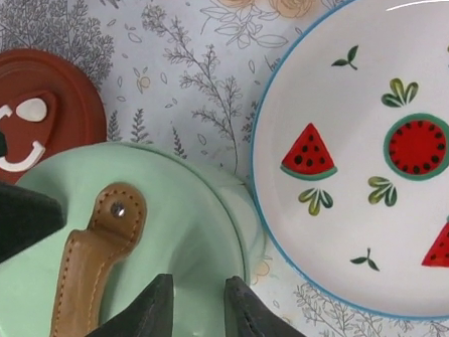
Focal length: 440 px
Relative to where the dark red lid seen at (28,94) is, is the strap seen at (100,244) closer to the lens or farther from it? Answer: closer
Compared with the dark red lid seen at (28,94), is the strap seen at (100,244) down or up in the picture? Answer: down
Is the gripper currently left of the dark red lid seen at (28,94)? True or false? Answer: False.
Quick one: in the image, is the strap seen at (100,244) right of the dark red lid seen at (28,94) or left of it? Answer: right
